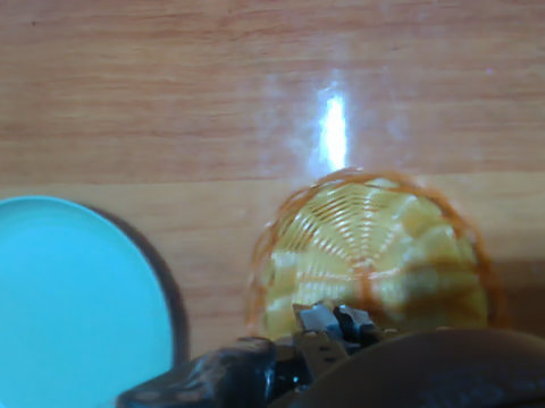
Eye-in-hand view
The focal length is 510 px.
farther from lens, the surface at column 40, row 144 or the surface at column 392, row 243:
The surface at column 40, row 144.
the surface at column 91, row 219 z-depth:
35.2 cm.
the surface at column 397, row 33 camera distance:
33.4 cm.
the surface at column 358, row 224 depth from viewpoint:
32.9 cm.
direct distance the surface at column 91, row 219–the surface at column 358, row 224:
18.2 cm.
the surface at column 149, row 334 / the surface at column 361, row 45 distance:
24.5 cm.
